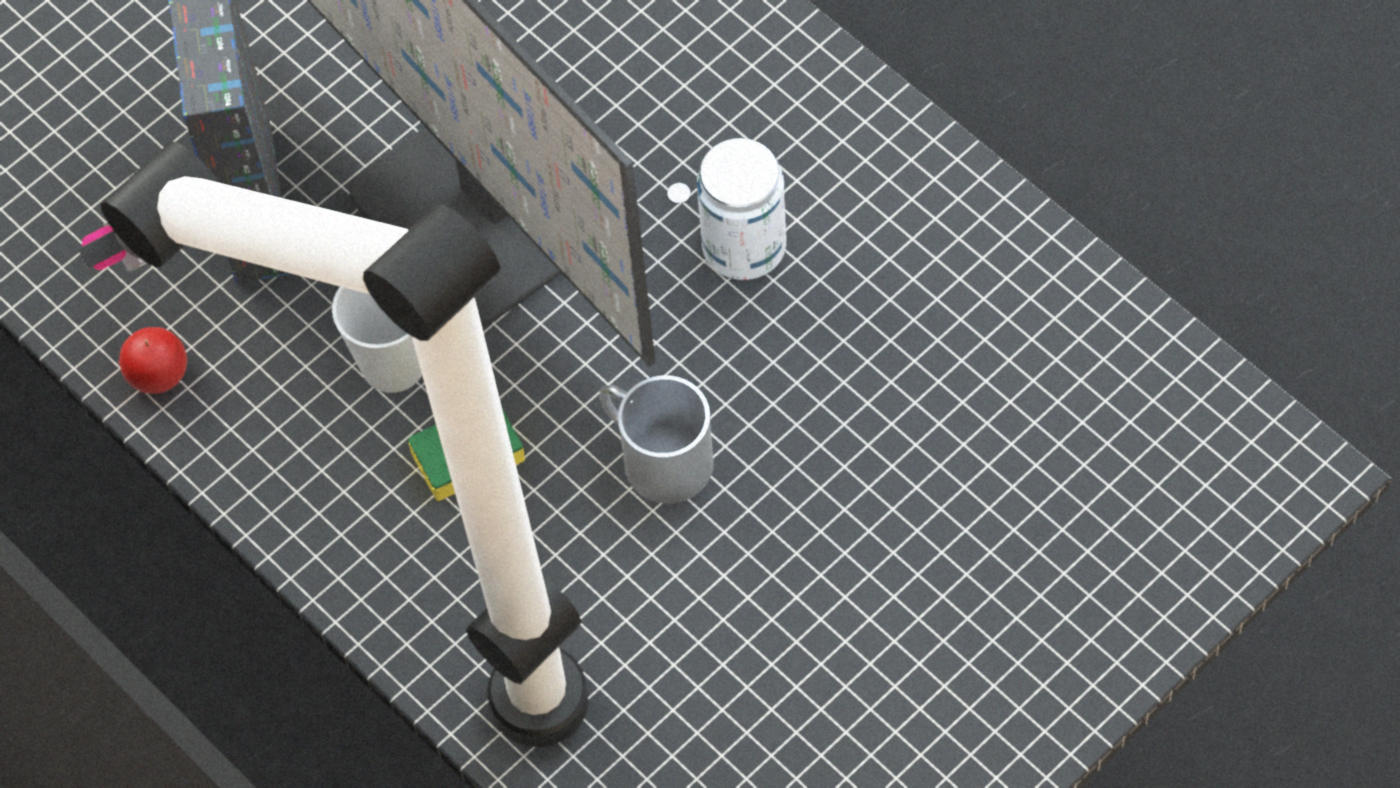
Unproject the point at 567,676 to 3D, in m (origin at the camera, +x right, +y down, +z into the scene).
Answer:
(-0.121, 0.258, 3.368)

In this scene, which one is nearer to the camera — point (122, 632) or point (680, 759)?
point (680, 759)

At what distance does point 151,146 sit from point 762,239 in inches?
25.25

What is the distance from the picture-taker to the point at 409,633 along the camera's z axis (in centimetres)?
343.4

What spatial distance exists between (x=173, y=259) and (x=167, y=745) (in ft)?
2.568

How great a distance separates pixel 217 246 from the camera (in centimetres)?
287.0

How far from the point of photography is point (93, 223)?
365.9 centimetres

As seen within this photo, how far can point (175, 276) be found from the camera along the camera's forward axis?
11.896 ft

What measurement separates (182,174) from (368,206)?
0.728 m

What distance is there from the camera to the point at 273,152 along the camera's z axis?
3666mm

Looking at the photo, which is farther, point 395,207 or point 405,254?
point 395,207

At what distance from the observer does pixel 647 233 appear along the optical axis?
11.895 feet

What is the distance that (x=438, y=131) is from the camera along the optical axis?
3.548 m

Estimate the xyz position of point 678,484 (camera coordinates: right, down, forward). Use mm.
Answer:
(-20, 85, 3453)

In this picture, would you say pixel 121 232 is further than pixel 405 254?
Yes

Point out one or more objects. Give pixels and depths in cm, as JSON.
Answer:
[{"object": "jar", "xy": [741, 209], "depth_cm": 347.8}, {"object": "mug", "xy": [663, 437], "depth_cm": 351.4}]

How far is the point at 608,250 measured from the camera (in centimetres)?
332.0

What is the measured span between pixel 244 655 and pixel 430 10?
3.824 ft
